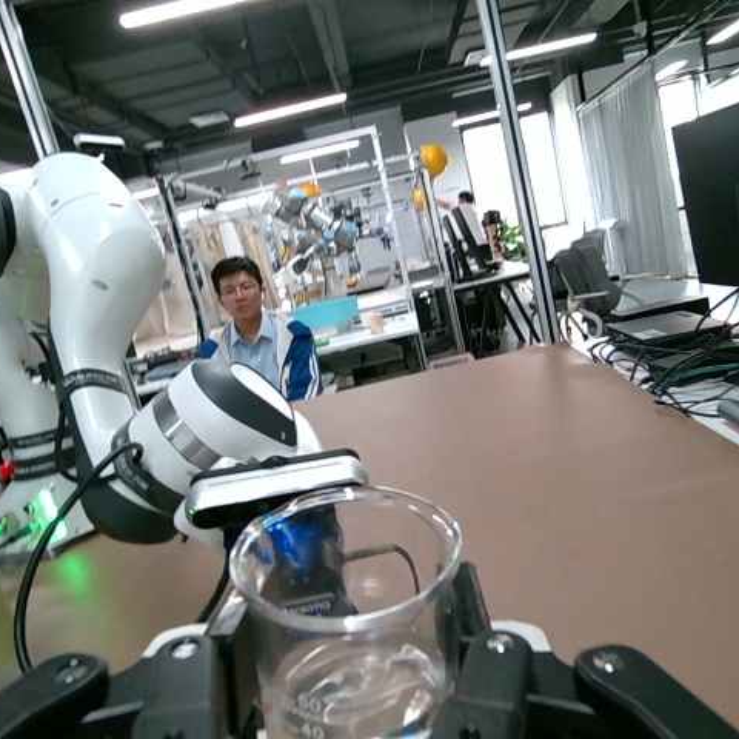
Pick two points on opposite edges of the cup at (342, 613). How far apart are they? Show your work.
Real size: about 4.4 cm
Endpoints: (250, 613), (451, 613)
Size in pixels = 451 - 250 = 201 px
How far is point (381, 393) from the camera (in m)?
1.460
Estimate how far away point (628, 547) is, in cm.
59.0
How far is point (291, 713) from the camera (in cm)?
12.7
